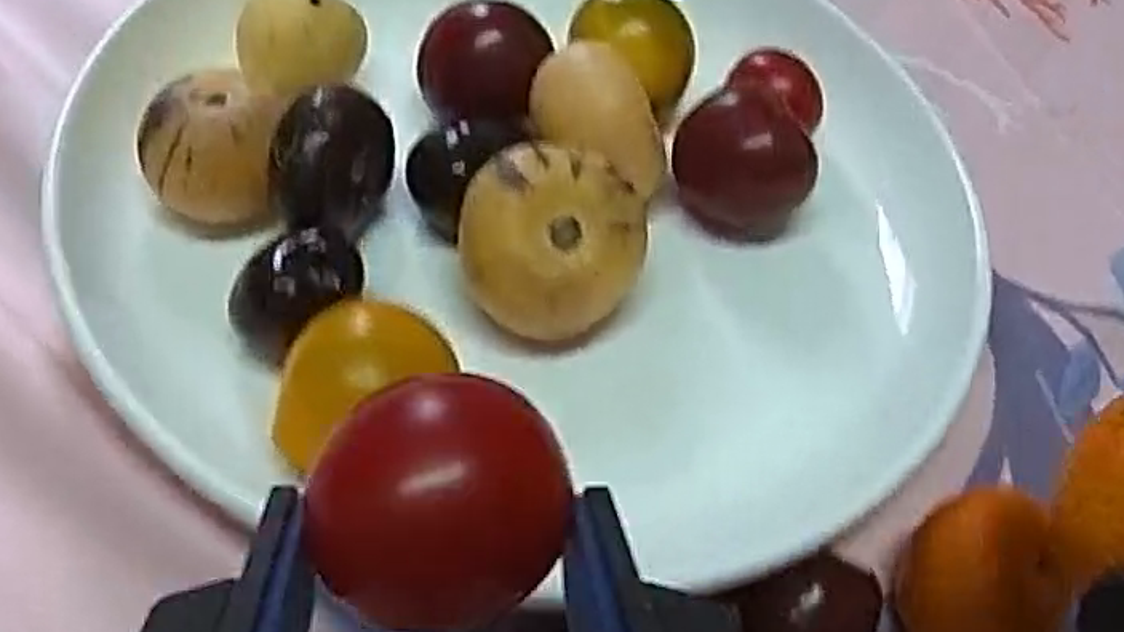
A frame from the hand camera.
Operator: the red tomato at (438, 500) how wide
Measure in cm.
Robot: 3.2
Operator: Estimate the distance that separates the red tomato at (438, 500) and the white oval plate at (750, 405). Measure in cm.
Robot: 15.3
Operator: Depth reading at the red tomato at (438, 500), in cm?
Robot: 10.6
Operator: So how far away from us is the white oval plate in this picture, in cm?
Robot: 23.6
